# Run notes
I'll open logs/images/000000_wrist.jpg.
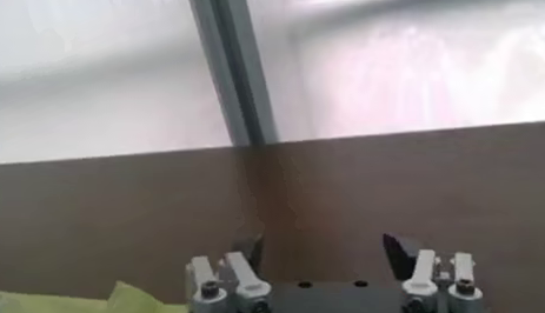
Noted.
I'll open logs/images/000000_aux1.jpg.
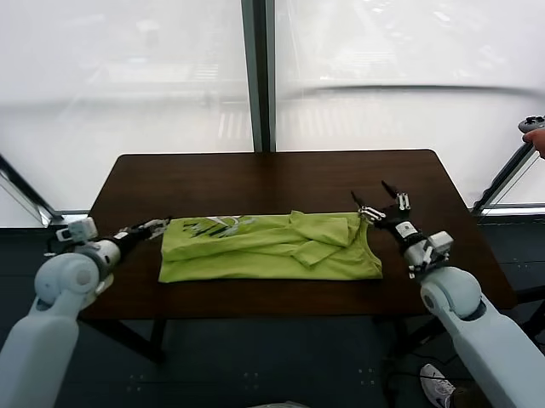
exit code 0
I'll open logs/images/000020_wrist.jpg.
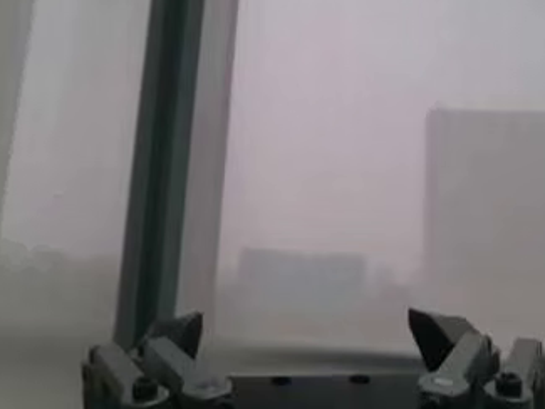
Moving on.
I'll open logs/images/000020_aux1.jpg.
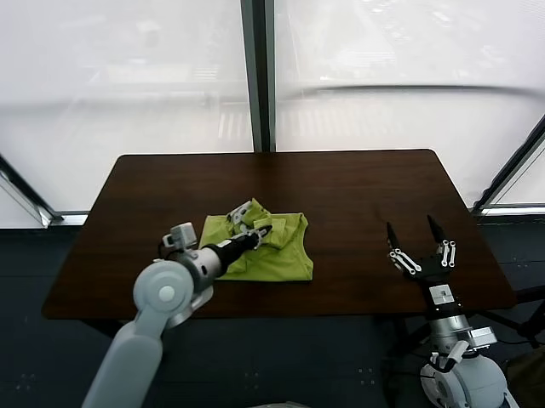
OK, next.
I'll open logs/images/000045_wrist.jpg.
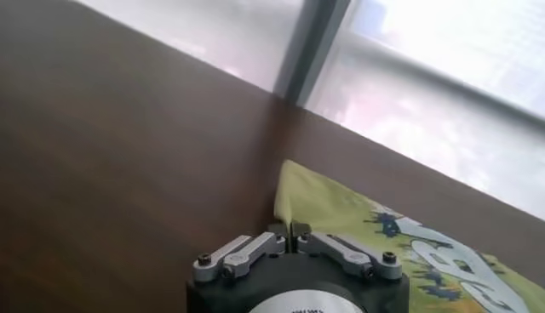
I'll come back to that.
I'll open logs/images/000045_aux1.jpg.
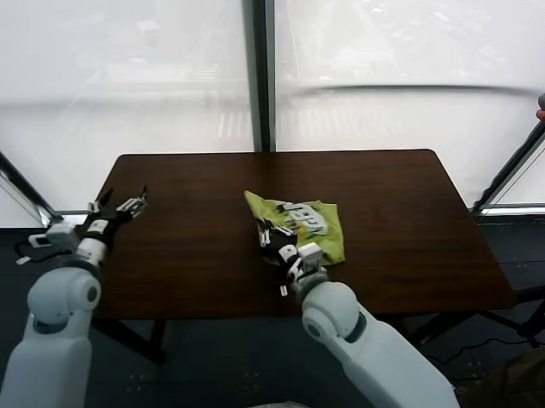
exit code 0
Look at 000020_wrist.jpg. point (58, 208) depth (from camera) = 97 centimetres
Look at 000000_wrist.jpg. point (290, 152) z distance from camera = 65 centimetres
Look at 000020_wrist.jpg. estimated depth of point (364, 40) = 98 centimetres
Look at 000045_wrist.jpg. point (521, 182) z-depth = 65 centimetres
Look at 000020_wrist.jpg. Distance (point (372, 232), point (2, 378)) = 66 centimetres
